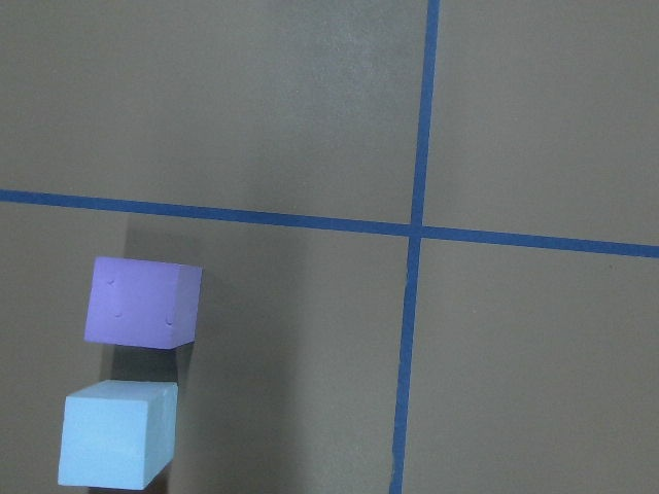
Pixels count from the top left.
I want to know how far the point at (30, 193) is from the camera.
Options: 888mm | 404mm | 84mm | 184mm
404mm

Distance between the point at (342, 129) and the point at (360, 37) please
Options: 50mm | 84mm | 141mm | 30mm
84mm

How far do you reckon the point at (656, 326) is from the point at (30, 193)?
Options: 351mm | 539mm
539mm

